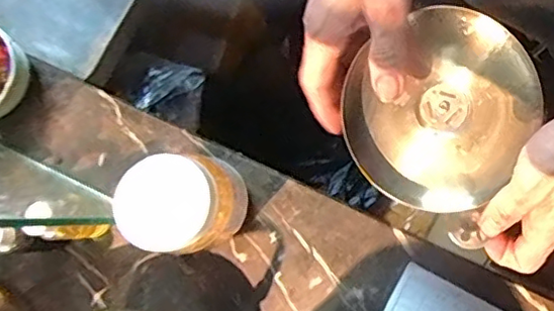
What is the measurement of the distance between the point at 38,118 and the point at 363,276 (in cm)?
35.0

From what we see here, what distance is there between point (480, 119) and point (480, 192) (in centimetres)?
5.0

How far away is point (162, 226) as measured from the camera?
512mm

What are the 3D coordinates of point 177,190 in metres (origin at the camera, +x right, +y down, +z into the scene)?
(-0.072, 0.026, 0.511)

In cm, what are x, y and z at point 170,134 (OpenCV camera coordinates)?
(-9.6, -2.2, 62.4)

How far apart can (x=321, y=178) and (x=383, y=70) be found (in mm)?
741

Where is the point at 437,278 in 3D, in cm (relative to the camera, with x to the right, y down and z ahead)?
(14.8, 11.3, 54.3)

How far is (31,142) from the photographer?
655 mm

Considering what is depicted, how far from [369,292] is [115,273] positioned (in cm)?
23.6

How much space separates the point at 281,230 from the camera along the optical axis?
0.587 m

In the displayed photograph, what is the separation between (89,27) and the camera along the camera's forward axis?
0.671m

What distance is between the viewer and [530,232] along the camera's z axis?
368 millimetres

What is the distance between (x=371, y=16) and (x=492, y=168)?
13.3 cm

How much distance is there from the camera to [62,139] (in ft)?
2.127

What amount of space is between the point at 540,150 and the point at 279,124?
91.1 cm

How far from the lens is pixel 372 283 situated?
560mm

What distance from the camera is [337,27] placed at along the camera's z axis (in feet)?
1.245

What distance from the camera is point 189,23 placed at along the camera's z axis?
42.65 inches
